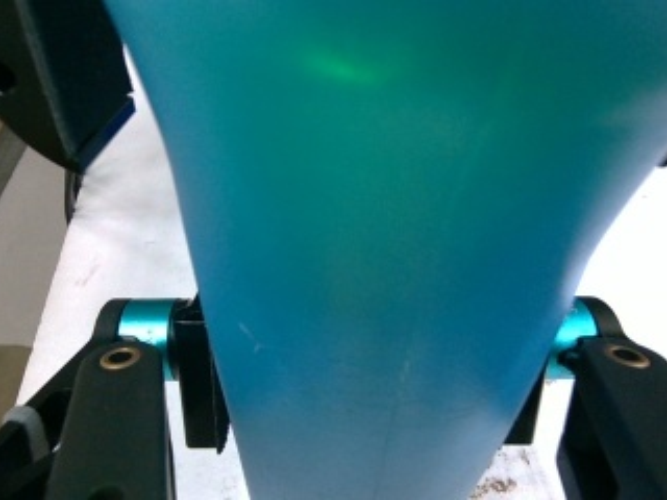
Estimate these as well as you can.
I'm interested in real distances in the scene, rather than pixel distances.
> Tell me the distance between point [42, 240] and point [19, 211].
That's roughly 5.9 in.
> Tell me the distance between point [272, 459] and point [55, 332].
That's roughly 9.2 in.
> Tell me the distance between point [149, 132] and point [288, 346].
That's roughly 14.2 in.
